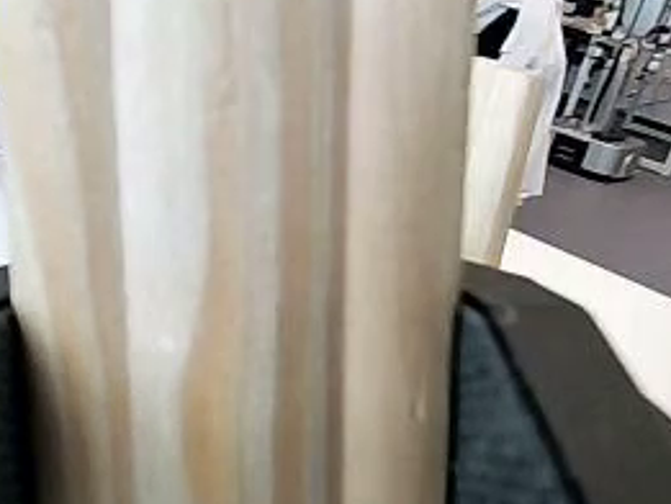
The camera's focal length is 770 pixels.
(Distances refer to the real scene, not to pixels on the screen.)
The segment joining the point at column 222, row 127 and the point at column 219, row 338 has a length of 1.9cm.
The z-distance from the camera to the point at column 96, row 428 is 7.2cm.
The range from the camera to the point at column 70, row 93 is 6.6cm.
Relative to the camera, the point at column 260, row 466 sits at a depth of 7.2cm.
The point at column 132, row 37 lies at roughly 6.5cm from the camera.
